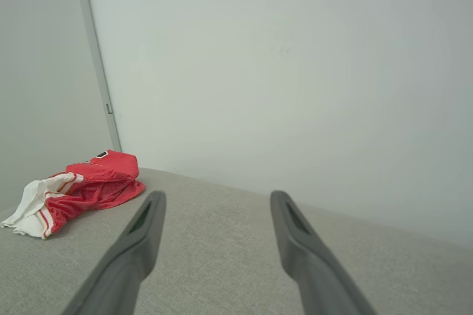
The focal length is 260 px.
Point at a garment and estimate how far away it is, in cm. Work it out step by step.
Location: (99, 184)
Endpoints: (59, 173), (78, 214)
Size in pixels = √((78 − 59)² + (214 − 173)²) = 45 px
Real size ≈ 7.2 cm
Depth = focal length × real size / size in pixels = 260 × 7.2 / 45 = 41.6 cm
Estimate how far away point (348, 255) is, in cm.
31.7
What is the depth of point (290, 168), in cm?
63.8
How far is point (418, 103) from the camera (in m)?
0.451
